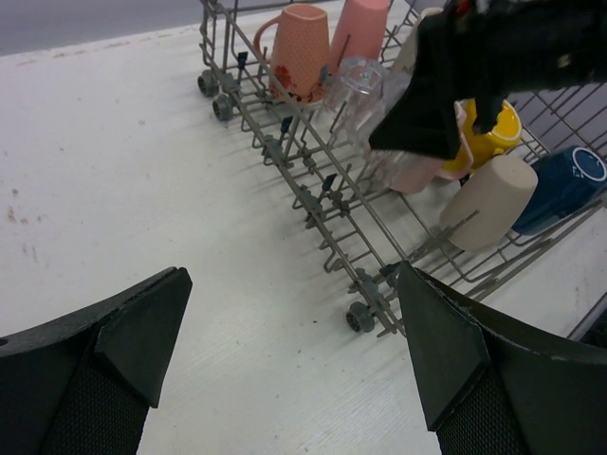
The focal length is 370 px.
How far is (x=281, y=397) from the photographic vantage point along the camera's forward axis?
0.374 m

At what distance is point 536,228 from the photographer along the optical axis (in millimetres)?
493

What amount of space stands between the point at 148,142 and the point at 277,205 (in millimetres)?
181

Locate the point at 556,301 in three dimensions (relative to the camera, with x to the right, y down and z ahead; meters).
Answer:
(0.359, 0.104, 0.532)

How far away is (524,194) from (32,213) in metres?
0.526

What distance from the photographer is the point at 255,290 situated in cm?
41.8

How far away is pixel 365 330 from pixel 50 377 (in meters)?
0.355

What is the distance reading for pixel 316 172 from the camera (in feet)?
1.544

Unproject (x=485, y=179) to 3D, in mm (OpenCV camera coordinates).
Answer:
(194, -56, 405)

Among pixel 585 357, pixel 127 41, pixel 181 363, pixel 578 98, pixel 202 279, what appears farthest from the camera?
pixel 578 98

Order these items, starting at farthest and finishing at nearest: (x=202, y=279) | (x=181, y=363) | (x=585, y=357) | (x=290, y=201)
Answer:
1. (x=290, y=201)
2. (x=202, y=279)
3. (x=181, y=363)
4. (x=585, y=357)

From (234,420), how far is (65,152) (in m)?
0.358

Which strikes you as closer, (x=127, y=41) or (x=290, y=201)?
(x=290, y=201)

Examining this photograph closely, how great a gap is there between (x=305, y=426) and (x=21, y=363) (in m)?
0.351

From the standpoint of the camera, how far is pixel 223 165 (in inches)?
18.97

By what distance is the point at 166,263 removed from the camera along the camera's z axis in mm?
404

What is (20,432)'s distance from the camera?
0.067 m

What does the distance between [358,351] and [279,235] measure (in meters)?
0.165

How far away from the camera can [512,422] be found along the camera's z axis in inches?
3.06

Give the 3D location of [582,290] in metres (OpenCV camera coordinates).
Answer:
(0.416, 0.092, 0.556)

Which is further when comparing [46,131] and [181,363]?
[46,131]

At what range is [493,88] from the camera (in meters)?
0.245

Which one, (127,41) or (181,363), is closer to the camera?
(181,363)
